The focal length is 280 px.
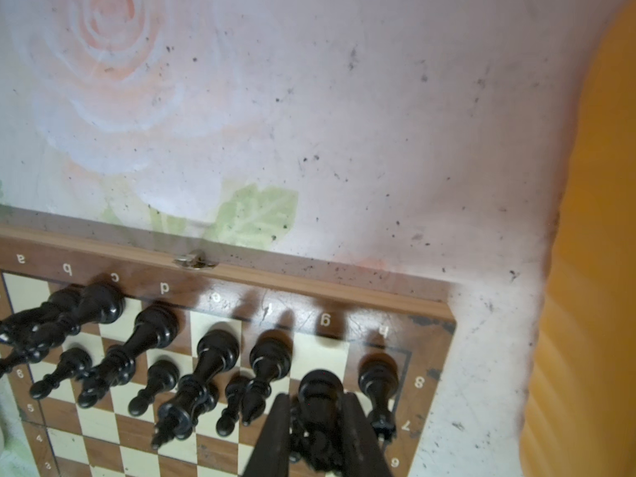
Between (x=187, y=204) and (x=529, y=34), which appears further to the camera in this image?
(x=187, y=204)

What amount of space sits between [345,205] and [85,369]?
0.161 metres

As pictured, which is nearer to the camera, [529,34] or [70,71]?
[529,34]

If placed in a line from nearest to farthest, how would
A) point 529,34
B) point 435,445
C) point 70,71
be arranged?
1. point 529,34
2. point 70,71
3. point 435,445

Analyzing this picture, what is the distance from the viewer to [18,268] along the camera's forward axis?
138 millimetres

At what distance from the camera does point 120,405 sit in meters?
0.157

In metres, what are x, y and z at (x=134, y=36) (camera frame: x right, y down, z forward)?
(-0.074, -0.076, 0.115)

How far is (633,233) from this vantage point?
0.230 feet

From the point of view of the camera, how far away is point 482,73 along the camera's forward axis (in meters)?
0.102

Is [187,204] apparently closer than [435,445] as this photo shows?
Yes

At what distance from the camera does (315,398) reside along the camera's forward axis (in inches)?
3.75

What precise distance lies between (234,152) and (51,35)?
0.087 metres

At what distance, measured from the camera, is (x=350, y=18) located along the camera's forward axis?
10.3 cm

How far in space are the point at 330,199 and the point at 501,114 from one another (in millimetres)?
70

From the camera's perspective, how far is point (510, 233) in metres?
0.116

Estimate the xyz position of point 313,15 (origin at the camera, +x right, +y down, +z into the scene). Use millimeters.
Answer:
(-2, -76, 104)

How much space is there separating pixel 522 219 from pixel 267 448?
0.120 m

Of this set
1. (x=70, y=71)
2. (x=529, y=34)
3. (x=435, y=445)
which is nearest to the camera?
(x=529, y=34)

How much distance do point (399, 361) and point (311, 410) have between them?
5.1 cm

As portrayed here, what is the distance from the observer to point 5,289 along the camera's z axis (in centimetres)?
14.3

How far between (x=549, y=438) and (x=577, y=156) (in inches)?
3.95

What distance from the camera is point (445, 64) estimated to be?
10.3cm

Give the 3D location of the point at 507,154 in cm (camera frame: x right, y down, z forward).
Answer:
(7.3, -3.0, 10.8)
